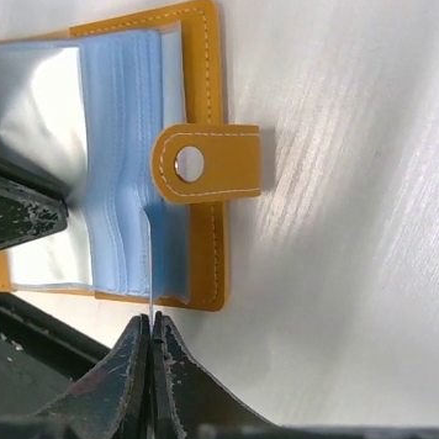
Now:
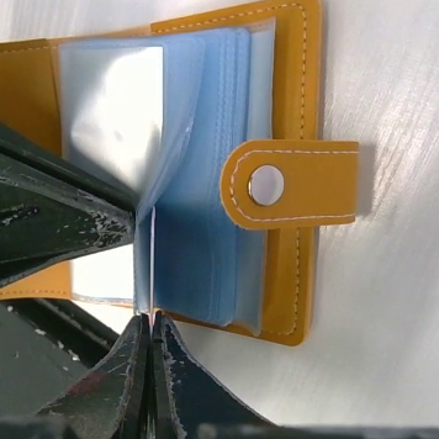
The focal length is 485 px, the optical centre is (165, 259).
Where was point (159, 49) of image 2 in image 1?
[77, 50]
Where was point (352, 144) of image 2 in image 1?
[254, 128]
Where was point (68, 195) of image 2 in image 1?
[2, 187]
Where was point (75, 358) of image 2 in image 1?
[19, 348]
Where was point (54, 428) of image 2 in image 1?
on the gripper
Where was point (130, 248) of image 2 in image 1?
[62, 235]
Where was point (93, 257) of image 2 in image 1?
[27, 244]
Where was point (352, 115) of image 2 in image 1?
[250, 104]
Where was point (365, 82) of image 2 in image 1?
[259, 75]
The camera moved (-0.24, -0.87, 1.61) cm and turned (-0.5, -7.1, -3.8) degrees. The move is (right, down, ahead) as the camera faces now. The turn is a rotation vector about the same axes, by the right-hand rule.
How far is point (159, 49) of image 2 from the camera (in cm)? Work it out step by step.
Match in image 1: (77, 50)
Lens distortion: small
Corrected for the turn = (77, 50) rotated by (0.5, 7.1, 3.8) degrees = (152, 44)
Parallax in x = 152 - 159 = -7 px, too small to triangulate
Estimated depth ≈ 15.5 cm
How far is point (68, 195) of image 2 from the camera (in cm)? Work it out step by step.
Match in image 1: (2, 187)
Lens distortion: small
Corrected for the turn = (2, 187) rotated by (0.5, 7.1, 3.8) degrees = (71, 177)
Parallax in y = 177 - 195 = -18 px
Pixels from centre = 177 - 259 = -82 px
Depth = (focal length × move down - pixels from centre × move ahead) / parallax = (485 × (-0.87) - (-82) × 1.61) / (-18) = (-421.95 - (-132.02)) / (-18) = -289.93 / (-18) = 16.1 cm
